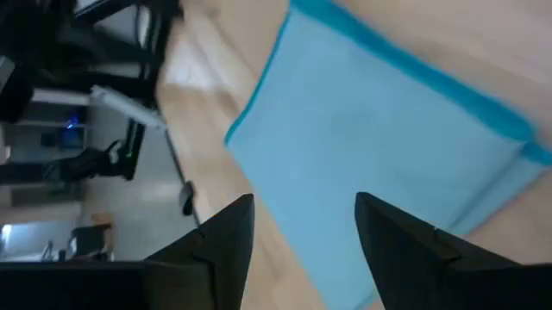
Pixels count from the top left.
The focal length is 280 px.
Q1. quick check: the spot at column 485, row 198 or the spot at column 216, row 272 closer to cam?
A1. spot at column 216, row 272

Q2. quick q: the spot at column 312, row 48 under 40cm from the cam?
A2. yes

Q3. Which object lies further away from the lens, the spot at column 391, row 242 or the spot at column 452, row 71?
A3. spot at column 452, row 71

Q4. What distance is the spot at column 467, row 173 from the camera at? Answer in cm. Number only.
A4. 14.9

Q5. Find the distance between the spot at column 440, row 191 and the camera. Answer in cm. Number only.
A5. 15.9

